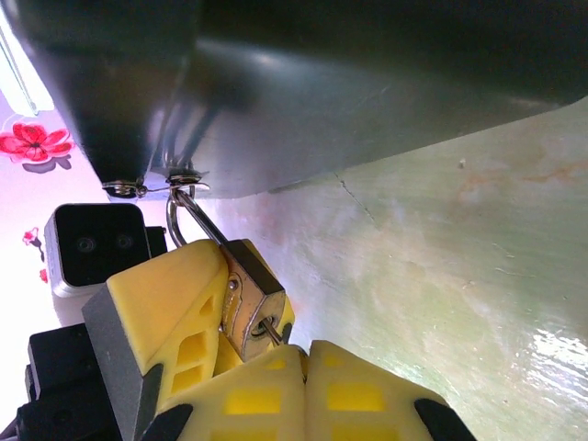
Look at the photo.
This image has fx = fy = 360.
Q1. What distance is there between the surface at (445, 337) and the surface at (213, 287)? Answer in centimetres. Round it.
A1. 8 centimetres

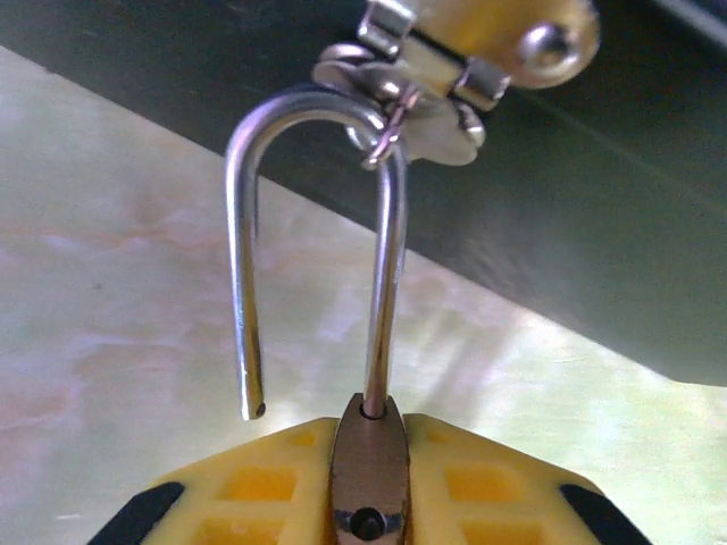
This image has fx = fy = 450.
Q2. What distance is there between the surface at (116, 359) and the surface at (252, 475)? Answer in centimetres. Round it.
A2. 5 centimetres

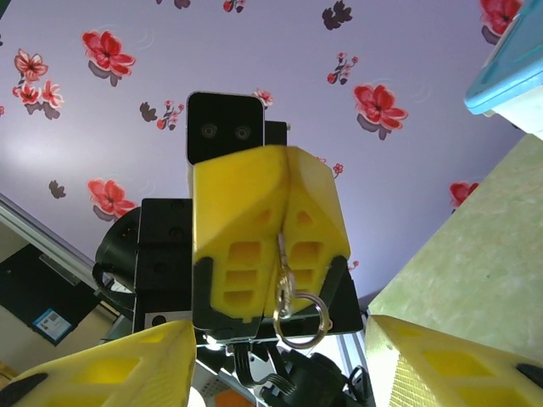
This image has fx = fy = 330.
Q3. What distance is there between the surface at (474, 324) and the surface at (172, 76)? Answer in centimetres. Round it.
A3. 68 centimetres

